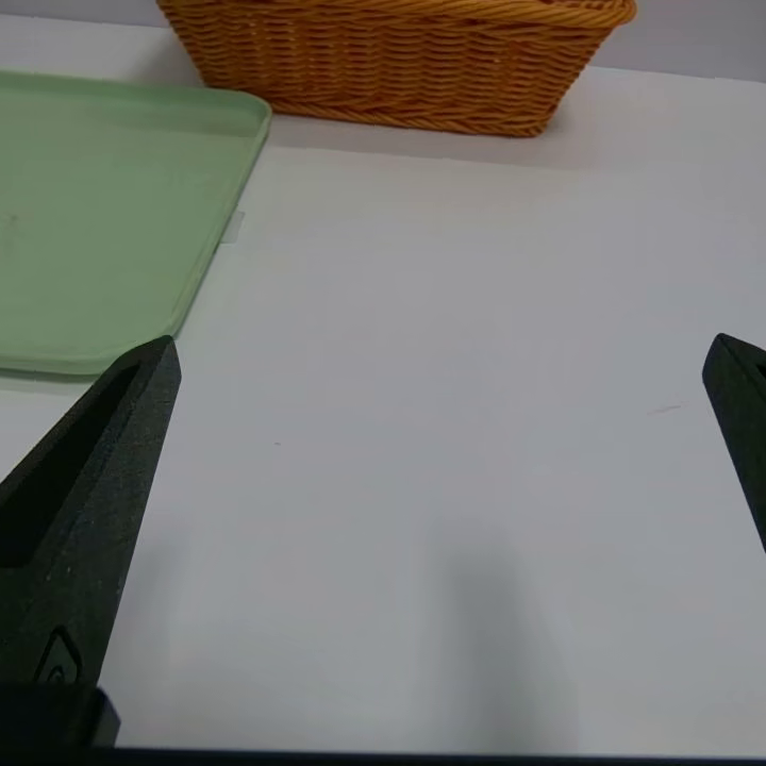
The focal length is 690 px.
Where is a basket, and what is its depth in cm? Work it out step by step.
Location: (443, 65)
Edges: (198, 68), (581, 68)
Apparent size = 581 - 198 = 383 px
Physical size ~ 23.4 cm
Depth = focal length * physical size / apparent size = 690 * 23.4 / 383 = 42.2 cm
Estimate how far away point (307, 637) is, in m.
0.19
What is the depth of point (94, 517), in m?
0.08
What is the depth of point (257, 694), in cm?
18.2
